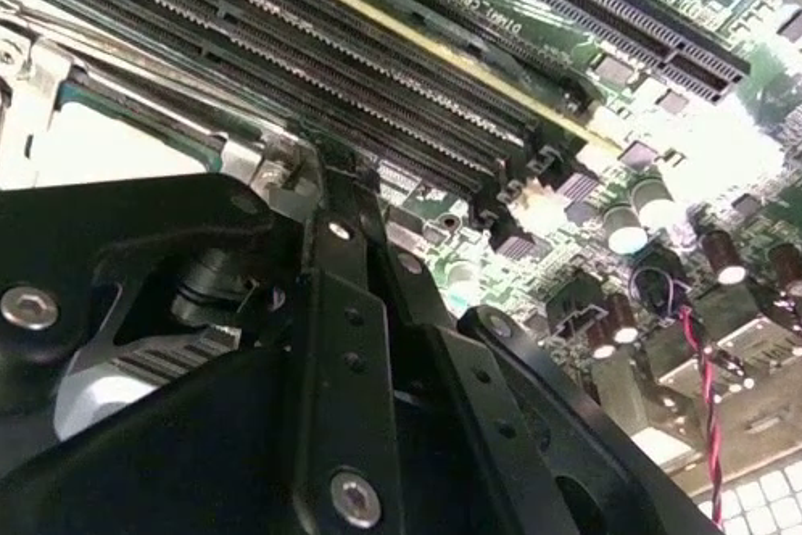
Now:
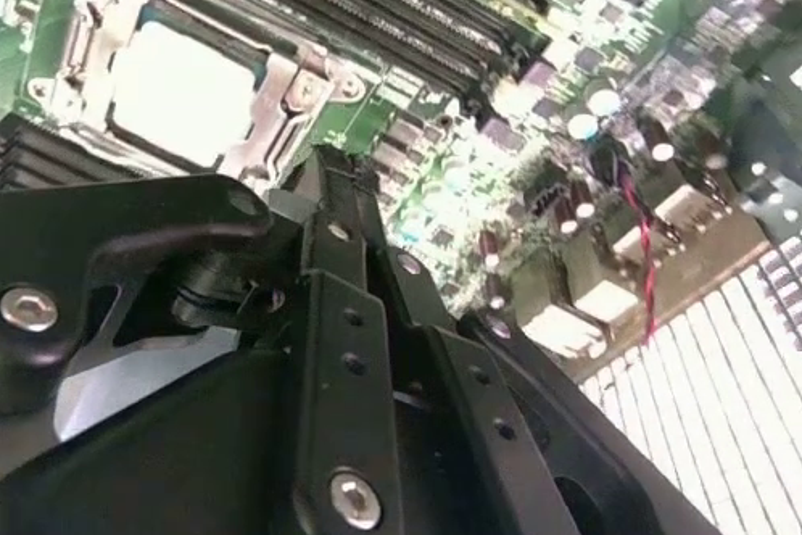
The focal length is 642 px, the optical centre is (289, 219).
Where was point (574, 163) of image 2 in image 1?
[611, 273]
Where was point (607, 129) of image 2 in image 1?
[658, 237]
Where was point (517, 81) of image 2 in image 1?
[545, 188]
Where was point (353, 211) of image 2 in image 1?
on the gripper
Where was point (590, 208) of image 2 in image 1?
[632, 332]
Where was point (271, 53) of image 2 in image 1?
[227, 141]
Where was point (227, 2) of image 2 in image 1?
[168, 78]
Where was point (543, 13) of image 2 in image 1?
[584, 109]
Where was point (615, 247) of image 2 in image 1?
[663, 379]
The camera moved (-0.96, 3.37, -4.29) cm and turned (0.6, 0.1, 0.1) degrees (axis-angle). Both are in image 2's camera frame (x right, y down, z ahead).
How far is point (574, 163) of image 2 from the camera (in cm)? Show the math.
In image 1: (611, 273)
Lens distortion: small
With the camera's turn undone = (611, 273) rotated by (-0.6, -0.1, -0.1) degrees = (610, 279)
Parallax in y = 279 - 163 = 116 px
Pixels from centre = 279 - 219 = 60 px
Depth = (focal length · move down - pixels from centre · move ahead) / parallax = (642 · 3.37 - 60 · (-4.29)) / 116 = (2163.54 - (-257.4)) / 116 = 2420.94 / 116 = 20.9 cm
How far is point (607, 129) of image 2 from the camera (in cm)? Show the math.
In image 1: (658, 237)
Lens distortion: small
With the camera's turn undone = (658, 237) rotated by (-0.6, -0.1, -0.1) degrees = (657, 243)
Parallax in y = 243 - 129 = 114 px
Pixels from centre = 243 - 219 = 24 px
Depth = (focal length · move down - pixels from centre · move ahead) / parallax = (642 · 3.37 - 24 · (-4.29)) / 114 = (2163.54 - (-102.96)) / 114 = 2266.5 / 114 = 19.9 cm
